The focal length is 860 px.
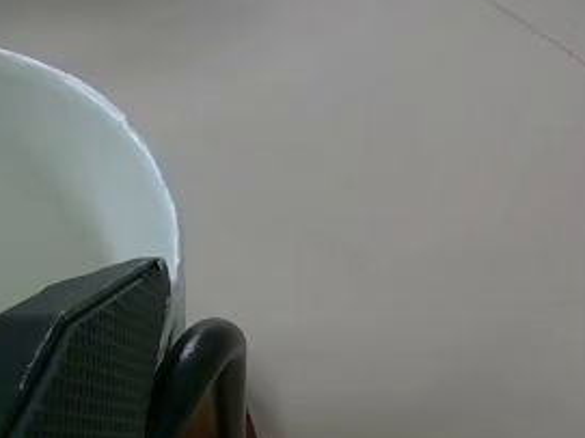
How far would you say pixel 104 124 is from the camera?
0.13m

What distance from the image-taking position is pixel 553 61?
0.30 metres

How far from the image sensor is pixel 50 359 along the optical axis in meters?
0.07

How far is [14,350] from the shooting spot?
7.2 centimetres

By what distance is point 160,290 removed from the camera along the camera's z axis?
0.332 feet

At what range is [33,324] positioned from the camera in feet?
0.25

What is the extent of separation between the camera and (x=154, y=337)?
0.10 metres

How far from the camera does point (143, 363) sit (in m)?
0.10

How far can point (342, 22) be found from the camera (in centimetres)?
32.3
